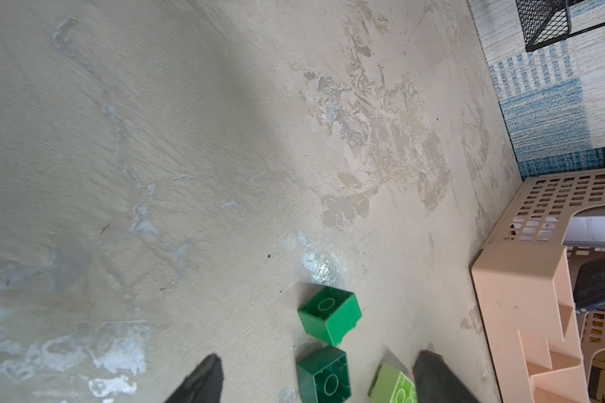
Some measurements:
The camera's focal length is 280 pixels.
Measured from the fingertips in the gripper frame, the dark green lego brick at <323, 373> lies 0 inches to the left, 4 inches down and 3 inches forward.
